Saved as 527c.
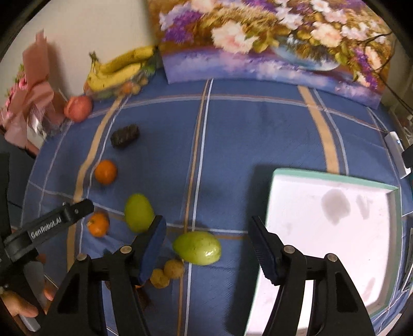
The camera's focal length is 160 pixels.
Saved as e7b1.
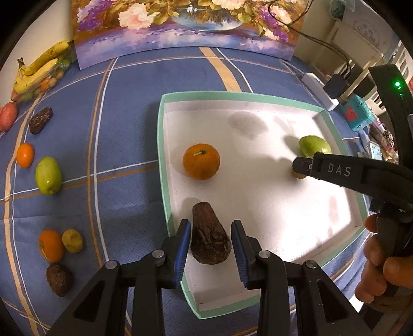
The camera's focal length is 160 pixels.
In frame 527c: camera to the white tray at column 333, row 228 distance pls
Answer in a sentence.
The white tray at column 333, row 228 appears at a camera distance of 14.7 cm.

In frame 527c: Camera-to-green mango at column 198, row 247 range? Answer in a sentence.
The camera is separated from the green mango at column 198, row 247 by 14.0 cm.

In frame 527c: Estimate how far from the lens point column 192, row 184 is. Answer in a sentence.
From the look of it, point column 192, row 184 is 19.9 cm from the camera.

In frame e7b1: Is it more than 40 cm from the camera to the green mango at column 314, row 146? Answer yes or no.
no

